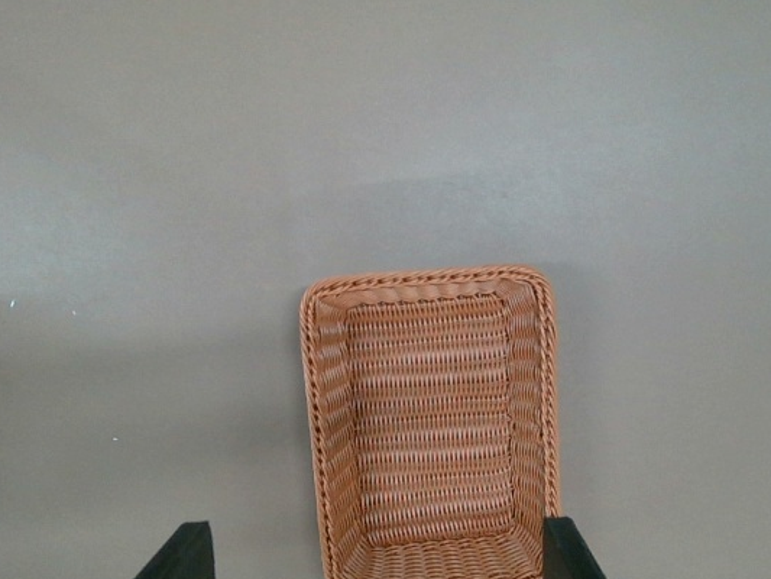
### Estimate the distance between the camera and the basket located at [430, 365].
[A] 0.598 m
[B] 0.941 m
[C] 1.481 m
A

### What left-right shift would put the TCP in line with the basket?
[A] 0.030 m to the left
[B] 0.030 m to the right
B

